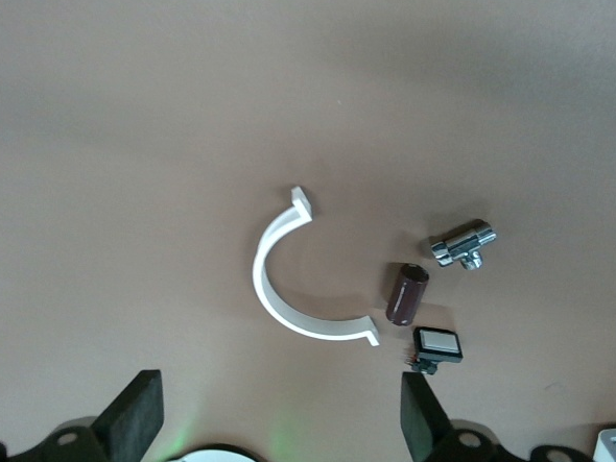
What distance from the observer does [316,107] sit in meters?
0.34

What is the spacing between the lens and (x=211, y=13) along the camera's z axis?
0.31m

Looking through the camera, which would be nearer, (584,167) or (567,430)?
(584,167)

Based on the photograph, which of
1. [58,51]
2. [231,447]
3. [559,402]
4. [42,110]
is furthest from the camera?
[231,447]

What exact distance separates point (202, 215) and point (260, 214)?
0.06 m

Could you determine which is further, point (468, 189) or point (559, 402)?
point (559, 402)

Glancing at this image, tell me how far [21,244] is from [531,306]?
21.73 inches

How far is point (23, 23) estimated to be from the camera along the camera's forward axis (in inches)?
12.49

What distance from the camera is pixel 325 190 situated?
0.38 meters

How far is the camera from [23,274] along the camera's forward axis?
0.45 meters

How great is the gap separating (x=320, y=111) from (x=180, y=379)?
0.39 meters

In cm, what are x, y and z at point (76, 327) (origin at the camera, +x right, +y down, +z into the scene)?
(-28.1, 11.8, 48.4)

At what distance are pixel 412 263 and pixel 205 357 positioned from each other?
0.917ft

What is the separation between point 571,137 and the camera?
34.3 centimetres

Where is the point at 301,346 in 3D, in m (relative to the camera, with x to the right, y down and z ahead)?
(-0.008, 0.140, 0.483)

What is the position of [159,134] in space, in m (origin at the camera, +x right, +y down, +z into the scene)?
(-0.131, -0.085, 0.357)

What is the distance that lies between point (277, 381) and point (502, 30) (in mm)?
445

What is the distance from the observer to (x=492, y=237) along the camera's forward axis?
0.38m

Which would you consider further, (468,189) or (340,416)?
(340,416)

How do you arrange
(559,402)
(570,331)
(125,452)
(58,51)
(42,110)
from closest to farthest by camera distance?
1. (125,452)
2. (58,51)
3. (42,110)
4. (570,331)
5. (559,402)

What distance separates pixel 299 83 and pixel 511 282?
11.58 inches

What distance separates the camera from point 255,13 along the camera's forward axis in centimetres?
30.6

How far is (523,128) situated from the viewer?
341 millimetres
